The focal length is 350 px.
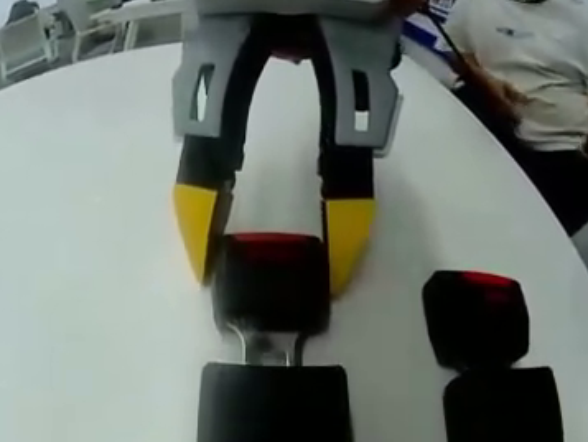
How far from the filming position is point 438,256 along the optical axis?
0.665 feet

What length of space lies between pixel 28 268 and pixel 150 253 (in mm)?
84

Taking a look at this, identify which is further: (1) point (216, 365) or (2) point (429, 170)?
(2) point (429, 170)

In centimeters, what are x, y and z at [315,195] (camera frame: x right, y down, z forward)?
(1.4, -1.7, 23.1)

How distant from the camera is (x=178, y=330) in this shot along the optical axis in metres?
0.149

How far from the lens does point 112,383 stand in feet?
0.412

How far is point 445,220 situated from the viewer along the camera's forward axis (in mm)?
231

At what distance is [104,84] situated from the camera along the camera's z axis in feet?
1.335

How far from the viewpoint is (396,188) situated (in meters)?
0.249

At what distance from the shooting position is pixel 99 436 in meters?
0.107

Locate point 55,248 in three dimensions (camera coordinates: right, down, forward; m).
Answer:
(-0.148, 0.008, 0.182)

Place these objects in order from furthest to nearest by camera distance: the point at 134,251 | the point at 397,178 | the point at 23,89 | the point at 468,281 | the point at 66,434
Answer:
the point at 23,89, the point at 397,178, the point at 134,251, the point at 468,281, the point at 66,434

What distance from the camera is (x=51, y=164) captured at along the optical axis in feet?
0.838

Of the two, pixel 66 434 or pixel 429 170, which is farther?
pixel 429 170

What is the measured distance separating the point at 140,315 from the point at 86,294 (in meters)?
0.037

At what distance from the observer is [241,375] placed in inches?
4.06

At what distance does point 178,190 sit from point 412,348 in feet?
0.435

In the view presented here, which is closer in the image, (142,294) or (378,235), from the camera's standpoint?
(142,294)

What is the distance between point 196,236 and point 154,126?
0.191 metres

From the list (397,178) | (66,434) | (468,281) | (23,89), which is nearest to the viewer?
(66,434)

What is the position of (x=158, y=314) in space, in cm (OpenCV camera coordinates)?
(-6.5, 4.3, 15.4)

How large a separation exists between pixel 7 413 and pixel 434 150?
1.200 ft

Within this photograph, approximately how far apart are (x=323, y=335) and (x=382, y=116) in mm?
103
